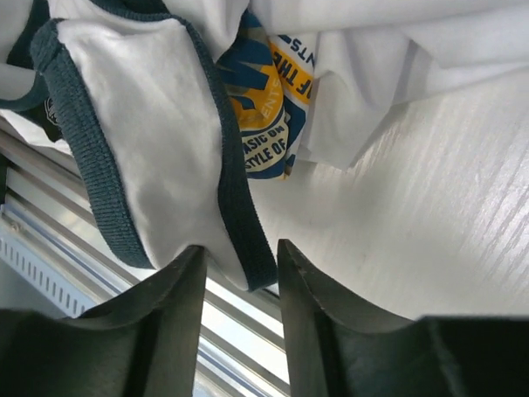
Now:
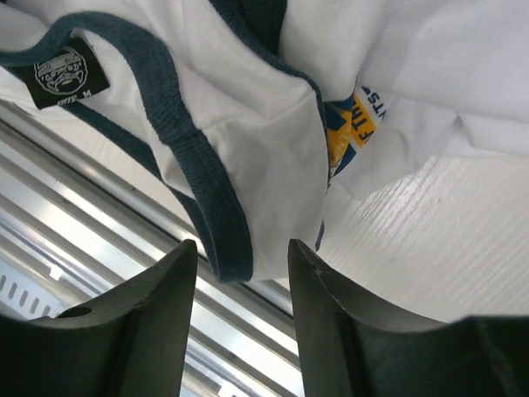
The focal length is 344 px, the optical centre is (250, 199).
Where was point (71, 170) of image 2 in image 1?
hidden
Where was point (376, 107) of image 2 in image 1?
[301, 53]
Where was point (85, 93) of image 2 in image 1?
hidden
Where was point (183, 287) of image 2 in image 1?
on the gripper
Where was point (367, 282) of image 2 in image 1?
[386, 269]
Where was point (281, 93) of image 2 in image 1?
[150, 52]
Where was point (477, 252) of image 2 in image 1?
[521, 208]
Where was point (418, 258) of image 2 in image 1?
[441, 229]
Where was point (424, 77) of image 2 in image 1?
[326, 0]
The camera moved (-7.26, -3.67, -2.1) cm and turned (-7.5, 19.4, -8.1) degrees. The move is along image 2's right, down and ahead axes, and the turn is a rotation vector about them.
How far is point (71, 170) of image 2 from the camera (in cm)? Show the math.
In image 1: hidden, so can't triangulate
Depth ≈ 24.9 cm
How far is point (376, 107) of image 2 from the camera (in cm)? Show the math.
In image 1: (301, 53)
Lens distortion: small
With the camera's turn undone = (301, 53) rotated by (7.5, -19.4, 8.1) degrees = (208, -2)
Parallax in x = 208 − 376 = -168 px
Pixels from centre = 208 − 250 = -42 px
Depth = (focal length × move right − pixels from centre × move ahead) / parallax = (344 × (-7.26) − (-42) × (-2.1)) / (-168) = (-2497.44 − 88.2) / (-168) = -2585.64 / (-168) = 15.4 cm
